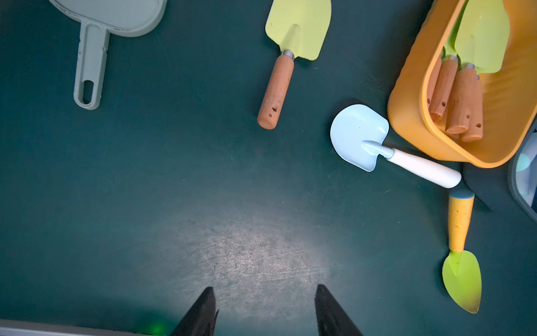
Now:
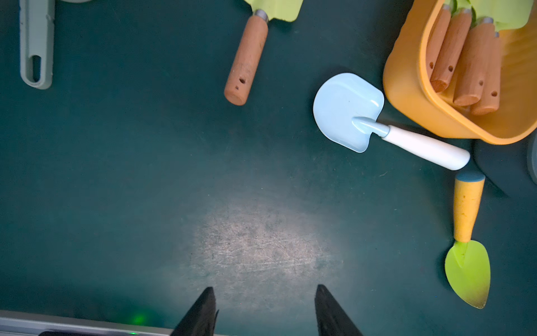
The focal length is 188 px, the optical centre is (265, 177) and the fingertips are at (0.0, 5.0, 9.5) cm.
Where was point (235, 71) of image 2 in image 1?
[268, 101]
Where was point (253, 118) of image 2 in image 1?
[277, 140]
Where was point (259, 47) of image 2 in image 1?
[287, 81]
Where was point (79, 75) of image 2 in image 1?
[125, 98]
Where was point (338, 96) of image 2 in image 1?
[351, 123]
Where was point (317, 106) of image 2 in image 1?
[333, 131]
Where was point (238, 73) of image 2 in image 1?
[271, 103]
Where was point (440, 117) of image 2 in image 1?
[436, 143]
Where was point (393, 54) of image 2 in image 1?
[396, 89]
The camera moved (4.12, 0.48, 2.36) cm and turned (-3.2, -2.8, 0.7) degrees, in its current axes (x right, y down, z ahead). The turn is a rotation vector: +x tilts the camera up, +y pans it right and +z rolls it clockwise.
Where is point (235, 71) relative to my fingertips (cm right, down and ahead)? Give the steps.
In image 1: (268, 101)
Lens distortion: small
With the camera's turn undone = (268, 101) rotated by (3.2, 2.8, -0.7) degrees = (276, 88)
Disparity in x = 276 - 235 = 41 px
Pixels from centre = 276 - 265 = 11 px
Depth = (focal length * move right - pixels from centre * move ahead) / disparity = (188 * 4.12 - 11 * 2.36) / 41 = (774.56 - 25.96) / 41 = 748.6 / 41 = 18.3 cm
Right of the camera ≈ -2.9 cm
Down from the camera ≈ -9.7 cm
Offset = (right, down, depth) - fingertips = (-2.9, -9.7, 18.3) - (0.0, 5.0, 9.5) = (-2.9, -14.7, 8.8) cm
Would closing now pinch that exact spot? no
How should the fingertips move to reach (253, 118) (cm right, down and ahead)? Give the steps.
In image 1: (277, 140)
Lens distortion: small
With the camera's turn undone = (277, 140) rotated by (3.2, 2.8, -0.7) degrees = (286, 129)
Disparity in x = 286 - 253 = 33 px
Pixels from centre = 286 - 265 = 21 px
Depth = (focal length * move right - pixels from centre * move ahead) / disparity = (188 * 4.12 - 21 * 2.36) / 33 = (774.56 - 49.56) / 33 = 725 / 33 = 22.0 cm
Right of the camera ≈ -1.4 cm
Down from the camera ≈ -6.4 cm
Offset = (right, down, depth) - fingertips = (-1.4, -6.4, 22.0) - (0.0, 5.0, 9.5) = (-1.4, -11.4, 12.5) cm
Would closing now pinch that exact spot? no
